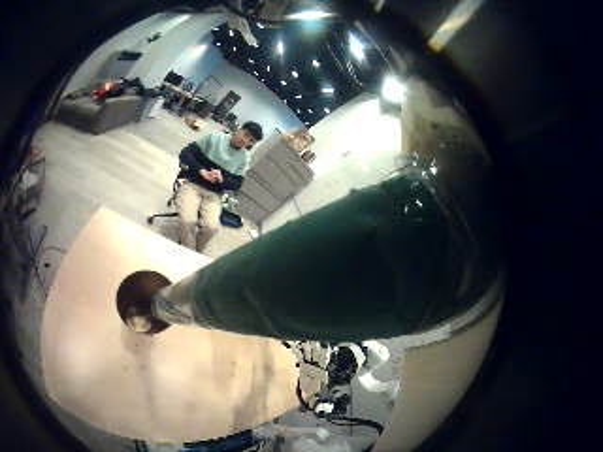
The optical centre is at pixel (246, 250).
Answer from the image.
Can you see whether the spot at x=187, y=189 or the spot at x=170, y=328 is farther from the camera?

The spot at x=187, y=189

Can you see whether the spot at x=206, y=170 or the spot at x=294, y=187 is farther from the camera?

The spot at x=294, y=187

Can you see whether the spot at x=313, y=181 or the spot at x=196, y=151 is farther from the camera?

The spot at x=313, y=181

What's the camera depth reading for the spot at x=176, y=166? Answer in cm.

Roughly 184.4 centimetres

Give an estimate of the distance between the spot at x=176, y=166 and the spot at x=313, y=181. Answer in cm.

Roughly 215.6 centimetres

